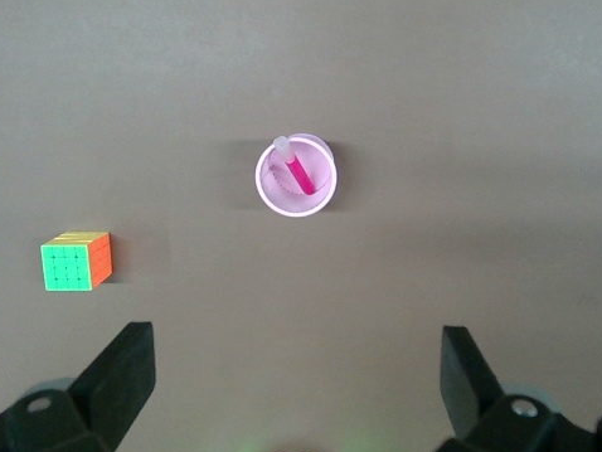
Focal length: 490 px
Query: right of the claw: the pink marker? True or false?
Result: false
Query: How deep is the pink marker relative to the fingertips, in the gripper's pointing direction (inches)? Tell me briefly.
Result: Around 15.1 in to go.
Query: In the gripper's frame, where vertically is the pink marker compared with the gripper's line of pointing (inches)? Answer in a sentence.
Result: Shift 2.3 in up to line up.
